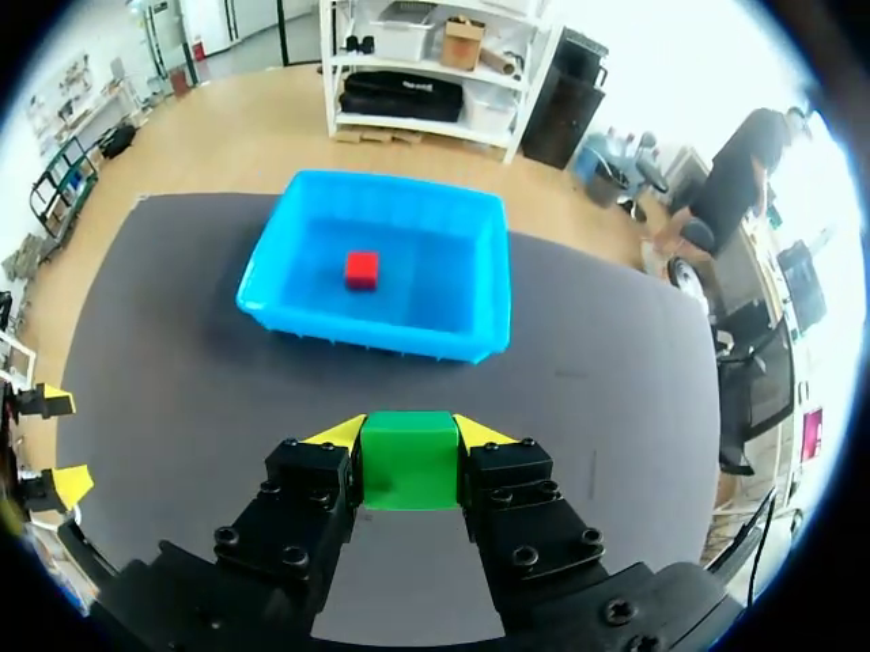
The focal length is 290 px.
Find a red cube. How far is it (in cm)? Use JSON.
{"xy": [360, 270], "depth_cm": 27.0}
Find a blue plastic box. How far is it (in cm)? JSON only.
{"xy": [439, 304], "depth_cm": 30.0}
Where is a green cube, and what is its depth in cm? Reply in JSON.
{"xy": [409, 447], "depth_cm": 9.0}
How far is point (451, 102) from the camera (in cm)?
131.5
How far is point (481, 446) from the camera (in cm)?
8.8
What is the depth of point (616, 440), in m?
0.261
